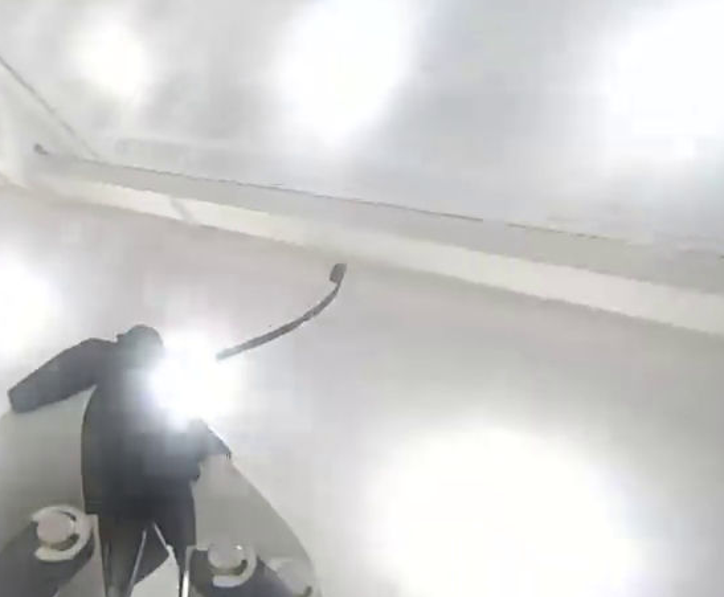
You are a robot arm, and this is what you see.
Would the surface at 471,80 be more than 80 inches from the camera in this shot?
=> yes
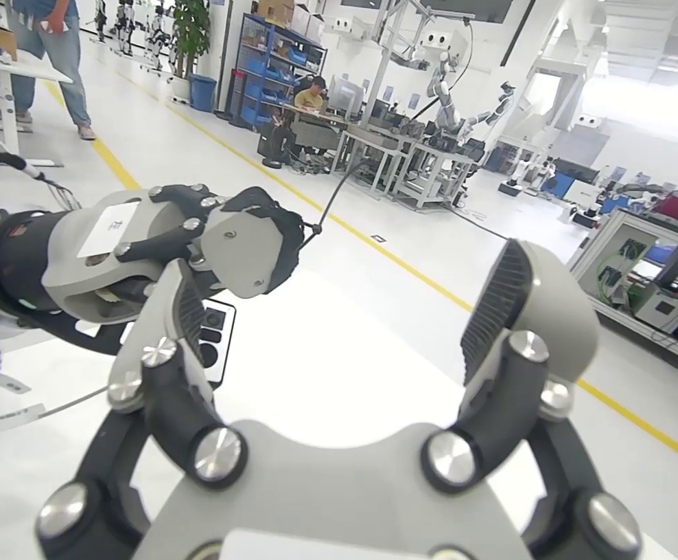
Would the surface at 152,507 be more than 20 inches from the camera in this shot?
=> no
